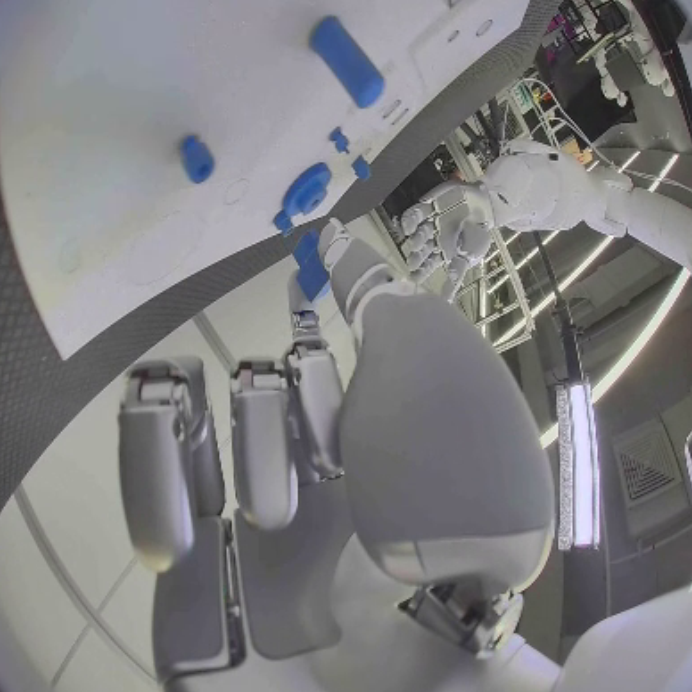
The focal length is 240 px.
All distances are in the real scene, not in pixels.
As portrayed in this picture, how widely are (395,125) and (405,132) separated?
9.3 centimetres

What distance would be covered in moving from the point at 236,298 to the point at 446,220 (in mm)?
1002

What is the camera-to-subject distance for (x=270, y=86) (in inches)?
3.75

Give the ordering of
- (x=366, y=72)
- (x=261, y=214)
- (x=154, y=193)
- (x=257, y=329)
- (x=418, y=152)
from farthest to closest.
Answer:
(x=257, y=329), (x=418, y=152), (x=261, y=214), (x=154, y=193), (x=366, y=72)

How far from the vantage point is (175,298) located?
225mm

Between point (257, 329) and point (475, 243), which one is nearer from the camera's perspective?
point (475, 243)

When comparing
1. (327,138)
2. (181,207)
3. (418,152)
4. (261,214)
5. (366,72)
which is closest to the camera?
(366,72)

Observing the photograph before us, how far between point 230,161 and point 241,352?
101.0 centimetres

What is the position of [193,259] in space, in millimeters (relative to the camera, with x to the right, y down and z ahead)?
(-140, -62, 191)

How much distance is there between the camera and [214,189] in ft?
0.46

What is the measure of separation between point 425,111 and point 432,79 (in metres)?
0.11

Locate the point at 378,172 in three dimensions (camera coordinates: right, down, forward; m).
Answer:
(0.063, -0.273, 0.423)

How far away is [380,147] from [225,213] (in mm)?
244

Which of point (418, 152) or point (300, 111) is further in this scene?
point (418, 152)

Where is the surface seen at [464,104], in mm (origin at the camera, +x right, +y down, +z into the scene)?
(238, -394, 356)

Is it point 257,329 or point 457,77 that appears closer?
point 457,77

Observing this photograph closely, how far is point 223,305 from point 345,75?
1.07 metres

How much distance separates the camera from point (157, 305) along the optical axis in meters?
0.20

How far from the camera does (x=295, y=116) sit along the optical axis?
134 millimetres

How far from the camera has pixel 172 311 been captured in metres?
0.24

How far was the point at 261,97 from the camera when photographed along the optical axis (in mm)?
98

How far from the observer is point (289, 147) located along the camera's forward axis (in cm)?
16.3

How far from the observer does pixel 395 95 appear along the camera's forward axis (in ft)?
0.59
